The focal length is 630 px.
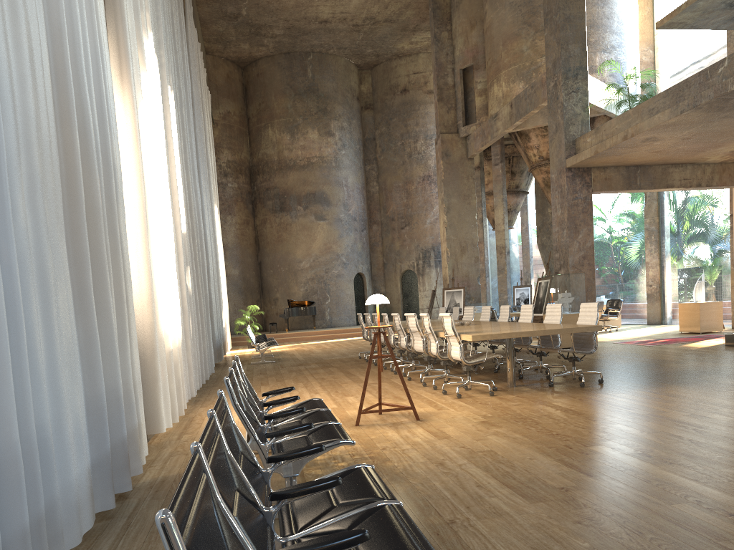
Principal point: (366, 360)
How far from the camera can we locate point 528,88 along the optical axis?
51.5 feet

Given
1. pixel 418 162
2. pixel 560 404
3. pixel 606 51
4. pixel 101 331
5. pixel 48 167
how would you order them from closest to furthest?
pixel 48 167 → pixel 101 331 → pixel 560 404 → pixel 606 51 → pixel 418 162

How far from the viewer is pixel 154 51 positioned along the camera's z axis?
725cm

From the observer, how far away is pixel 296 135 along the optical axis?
84.5ft

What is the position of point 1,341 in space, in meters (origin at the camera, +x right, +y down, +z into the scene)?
(-1.35, -0.07, 2.33)

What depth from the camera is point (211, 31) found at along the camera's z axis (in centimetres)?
2314

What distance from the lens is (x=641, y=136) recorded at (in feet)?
36.9

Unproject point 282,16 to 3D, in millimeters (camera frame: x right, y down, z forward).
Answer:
(-3004, -12175, 22275)

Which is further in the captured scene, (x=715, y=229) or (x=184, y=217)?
(x=715, y=229)

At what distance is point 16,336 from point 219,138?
2513 centimetres

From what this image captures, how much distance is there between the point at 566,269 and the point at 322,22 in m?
15.0

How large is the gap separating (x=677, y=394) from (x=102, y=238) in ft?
19.2

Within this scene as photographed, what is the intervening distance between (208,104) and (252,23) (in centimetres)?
497

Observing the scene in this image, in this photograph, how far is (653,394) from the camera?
271 inches

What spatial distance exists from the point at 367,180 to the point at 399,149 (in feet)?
6.78

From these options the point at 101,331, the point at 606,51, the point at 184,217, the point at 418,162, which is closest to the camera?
the point at 101,331

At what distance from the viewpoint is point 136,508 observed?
3991 mm

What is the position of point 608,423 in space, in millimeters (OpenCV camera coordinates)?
(2129, 559, 5544)

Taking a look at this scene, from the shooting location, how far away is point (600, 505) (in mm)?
3460

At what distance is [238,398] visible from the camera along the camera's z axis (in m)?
3.77

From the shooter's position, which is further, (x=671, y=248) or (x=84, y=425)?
(x=671, y=248)

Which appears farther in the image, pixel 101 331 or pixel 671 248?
pixel 671 248

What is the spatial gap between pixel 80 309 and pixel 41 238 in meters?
0.67
